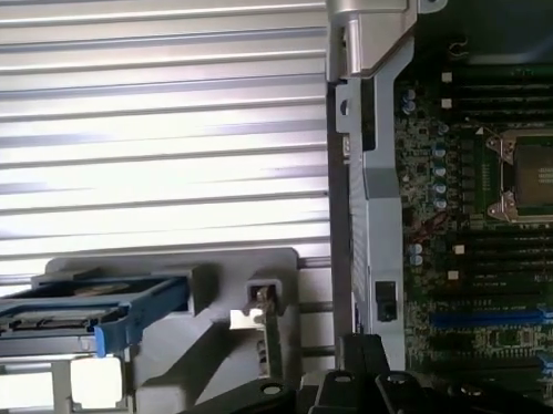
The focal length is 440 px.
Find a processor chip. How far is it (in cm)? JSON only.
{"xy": [551, 172], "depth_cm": 35.6}
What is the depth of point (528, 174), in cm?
35.6
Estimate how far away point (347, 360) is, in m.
0.14
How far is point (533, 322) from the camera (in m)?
0.36
